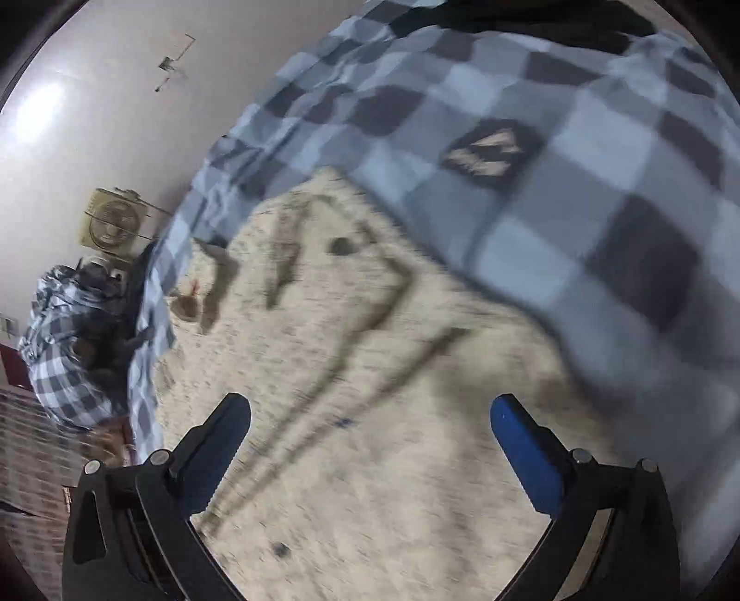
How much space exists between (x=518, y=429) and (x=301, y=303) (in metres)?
0.177

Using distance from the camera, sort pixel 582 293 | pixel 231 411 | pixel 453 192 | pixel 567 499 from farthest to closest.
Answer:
pixel 453 192 → pixel 582 293 → pixel 231 411 → pixel 567 499

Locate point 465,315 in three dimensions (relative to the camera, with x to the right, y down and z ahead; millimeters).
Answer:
(56, 0, 160)

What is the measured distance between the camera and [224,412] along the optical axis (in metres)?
0.090

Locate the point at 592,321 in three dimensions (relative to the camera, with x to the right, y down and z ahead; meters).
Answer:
(0.132, 0.004, 0.131)

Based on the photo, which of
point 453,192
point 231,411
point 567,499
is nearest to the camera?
point 567,499

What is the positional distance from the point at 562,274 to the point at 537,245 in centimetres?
2.6

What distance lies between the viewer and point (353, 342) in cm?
18.5

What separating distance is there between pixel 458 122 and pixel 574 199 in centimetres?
12.5

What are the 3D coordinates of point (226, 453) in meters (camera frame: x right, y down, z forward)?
(-0.051, 0.049, 0.083)

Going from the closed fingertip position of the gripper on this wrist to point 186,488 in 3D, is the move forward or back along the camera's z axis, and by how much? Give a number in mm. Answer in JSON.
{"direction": "back", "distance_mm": 73}

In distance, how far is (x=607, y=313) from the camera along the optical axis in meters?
0.126

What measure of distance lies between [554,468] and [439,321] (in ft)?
0.370

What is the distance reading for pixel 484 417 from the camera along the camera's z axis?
0.458ft

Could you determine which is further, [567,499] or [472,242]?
[472,242]

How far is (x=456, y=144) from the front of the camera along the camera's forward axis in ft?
0.659

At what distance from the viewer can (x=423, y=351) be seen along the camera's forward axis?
0.161m

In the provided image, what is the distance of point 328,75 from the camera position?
1.041 ft

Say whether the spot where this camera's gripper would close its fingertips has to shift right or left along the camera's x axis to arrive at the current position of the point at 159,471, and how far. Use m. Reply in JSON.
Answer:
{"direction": "left", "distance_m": 0.059}

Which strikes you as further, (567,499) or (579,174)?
(579,174)

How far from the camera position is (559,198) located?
5.98 inches

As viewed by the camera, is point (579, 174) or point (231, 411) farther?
point (579, 174)

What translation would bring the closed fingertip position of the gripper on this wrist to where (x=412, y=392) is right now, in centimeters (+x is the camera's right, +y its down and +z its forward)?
(2.4, 0.9, 3.2)

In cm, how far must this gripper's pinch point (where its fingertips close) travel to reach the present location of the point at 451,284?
8.6

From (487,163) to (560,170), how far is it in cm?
5.9

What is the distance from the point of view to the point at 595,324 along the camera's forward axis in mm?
130

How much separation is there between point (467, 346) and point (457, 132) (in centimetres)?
18.3
